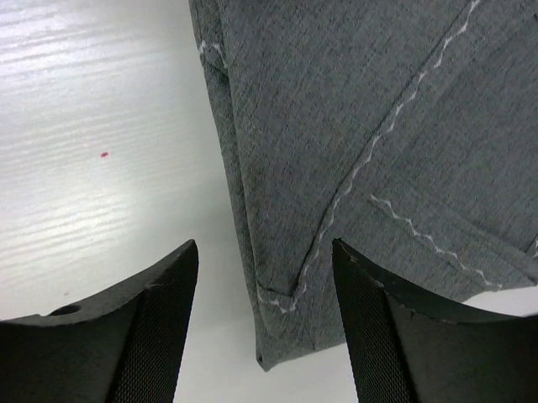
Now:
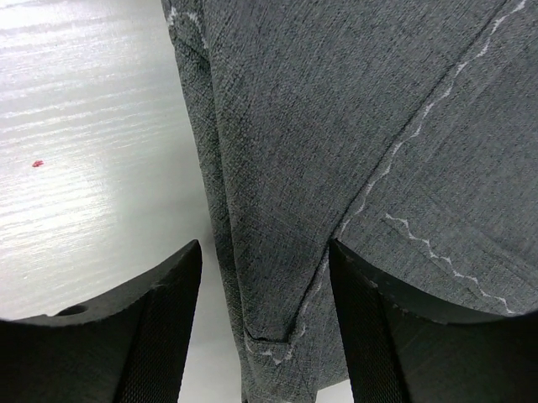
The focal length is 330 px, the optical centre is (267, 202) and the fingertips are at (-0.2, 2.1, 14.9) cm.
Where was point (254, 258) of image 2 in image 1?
[263, 220]
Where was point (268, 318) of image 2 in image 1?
[275, 273]
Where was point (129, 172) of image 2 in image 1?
[169, 162]
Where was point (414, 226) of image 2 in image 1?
[397, 206]
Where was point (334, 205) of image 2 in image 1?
[326, 186]
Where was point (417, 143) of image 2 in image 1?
[392, 137]
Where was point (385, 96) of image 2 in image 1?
[363, 100]
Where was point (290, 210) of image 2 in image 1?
[290, 187]
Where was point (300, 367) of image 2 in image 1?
[302, 317]
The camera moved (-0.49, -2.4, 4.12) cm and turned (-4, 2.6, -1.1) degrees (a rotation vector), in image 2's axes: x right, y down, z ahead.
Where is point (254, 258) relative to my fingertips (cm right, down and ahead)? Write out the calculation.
Match in image 1: (263, 220)
Lens distortion: small
Without the rotation = (263, 220) rotated by (4, -2.6, 1.1) degrees = (248, 197)
Shift in y = 197 - 258 = -61 px
Pixels from centre = 197 - 202 = -5 px
Depth = (focal length * move down - pixels from centre * move ahead) / shift = (330 * (-2.4) - (-5) * 4.12) / (-61) = (-792 - (-20.6)) / (-61) = -771.4 / (-61) = 12.6 cm
Right of the camera = (x - centre x) * depth / focal length = (254 - 267) * 12.6 / 330 = -0.5 cm
Down from the camera = (y - centre y) * depth / focal length = (258 - 202) * 12.6 / 330 = 2.1 cm
Offset = (right, down, depth) - fingertips = (-0.5, 2.1, 12.6) - (-0.2, 2.1, 14.9) = (-0.3, 0.0, -2.3) cm
Would the fingertips close on that exact spot? maybe
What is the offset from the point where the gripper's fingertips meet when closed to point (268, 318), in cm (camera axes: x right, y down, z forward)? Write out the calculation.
Match in image 1: (275, 273)
Lens distortion: small
Without the rotation = (275, 273) rotated by (4, -2.6, 1.1) degrees = (259, 249)
Shift in y = 249 - 318 = -69 px
Pixels from centre = 249 - 202 = 47 px
Depth = (focal length * move down - pixels from centre * move ahead) / shift = (330 * (-2.4) - 47 * 4.12) / (-69) = (-792 - 193.64) / (-69) = -985.64 / (-69) = 14.3 cm
Right of the camera = (x - centre x) * depth / focal length = (268 - 267) * 14.3 / 330 = 0.0 cm
Down from the camera = (y - centre y) * depth / focal length = (318 - 202) * 14.3 / 330 = 5.0 cm
Offset = (right, down, depth) - fingertips = (0.0, 5.0, 14.3) - (-0.2, 2.1, 14.9) = (0.2, 2.9, -0.6) cm
Would the fingertips close on that exact spot? maybe
